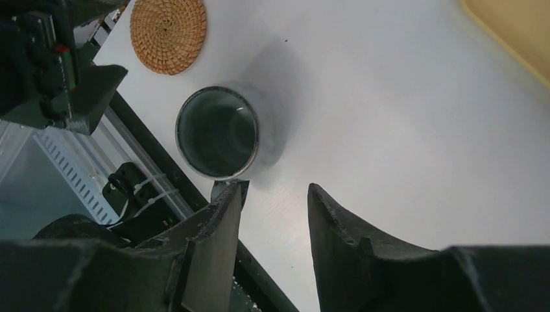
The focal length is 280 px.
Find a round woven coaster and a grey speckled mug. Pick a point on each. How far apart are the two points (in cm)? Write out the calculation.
Round woven coaster: at (167, 21), depth ≈ 32.6 cm
Grey speckled mug: at (229, 139), depth ≈ 31.7 cm
Offset in the image plane ≈ 15.9 cm
Depth offset = 32.6 - 31.7 = 0.9 cm
Straight-line distance = √(offset in the image plane² + depth offset²) = √(15.9² + 0.9²) = 15.9 cm
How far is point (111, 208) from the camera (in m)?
0.394
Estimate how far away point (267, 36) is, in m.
0.298
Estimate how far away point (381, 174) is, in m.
0.282
